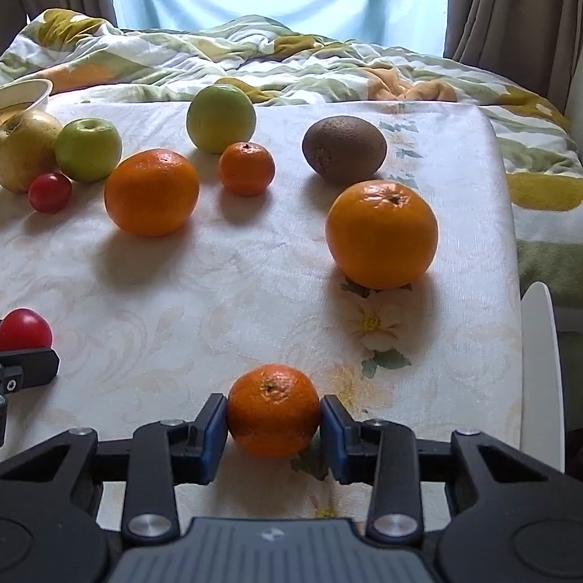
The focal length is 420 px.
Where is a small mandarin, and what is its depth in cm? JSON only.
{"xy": [272, 418], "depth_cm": 13.2}
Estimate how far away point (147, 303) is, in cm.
20.7
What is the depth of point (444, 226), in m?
0.232
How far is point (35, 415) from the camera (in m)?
0.165
